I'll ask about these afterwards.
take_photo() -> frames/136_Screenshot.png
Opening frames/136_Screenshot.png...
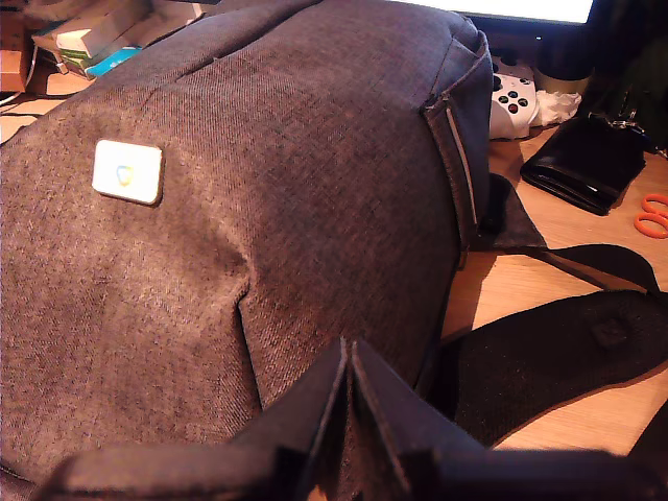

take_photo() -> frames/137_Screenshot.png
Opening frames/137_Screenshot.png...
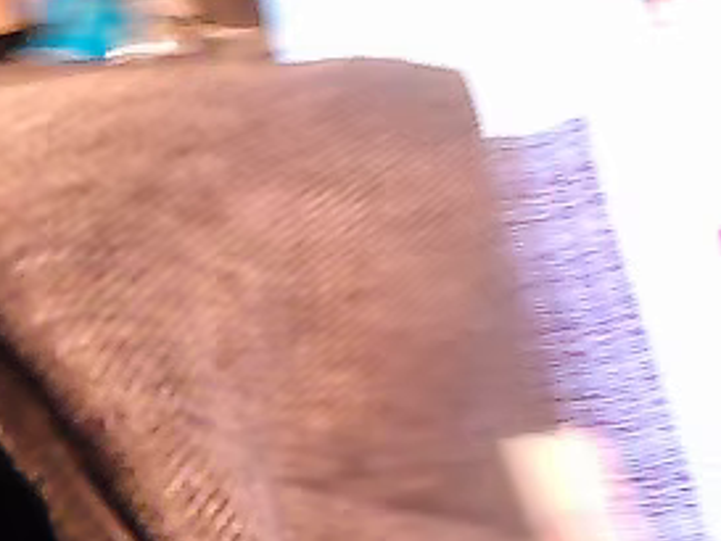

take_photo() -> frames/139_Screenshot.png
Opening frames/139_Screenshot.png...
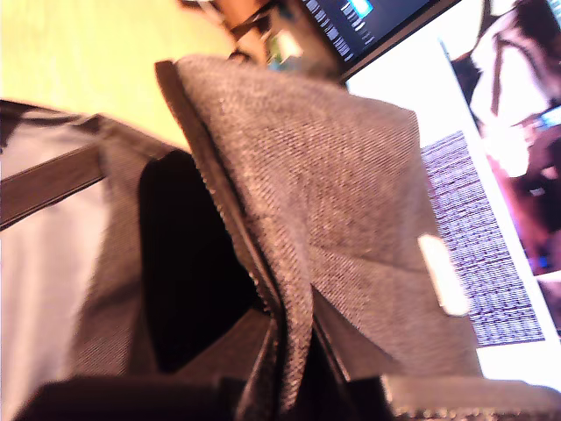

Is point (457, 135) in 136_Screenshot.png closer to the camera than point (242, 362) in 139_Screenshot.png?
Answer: No
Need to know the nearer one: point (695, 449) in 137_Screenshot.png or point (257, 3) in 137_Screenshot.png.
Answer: Point (695, 449) in 137_Screenshot.png
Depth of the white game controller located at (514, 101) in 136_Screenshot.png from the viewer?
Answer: 52.5 centimeters
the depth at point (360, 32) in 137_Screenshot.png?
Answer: 59.2 centimeters
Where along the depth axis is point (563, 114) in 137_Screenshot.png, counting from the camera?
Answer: 54.7 centimeters
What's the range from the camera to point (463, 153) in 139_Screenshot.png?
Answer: 50.7 centimeters
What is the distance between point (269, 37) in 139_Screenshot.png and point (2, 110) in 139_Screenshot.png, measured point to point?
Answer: 49.7 centimeters
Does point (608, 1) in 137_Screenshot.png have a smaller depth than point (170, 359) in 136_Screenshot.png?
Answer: No
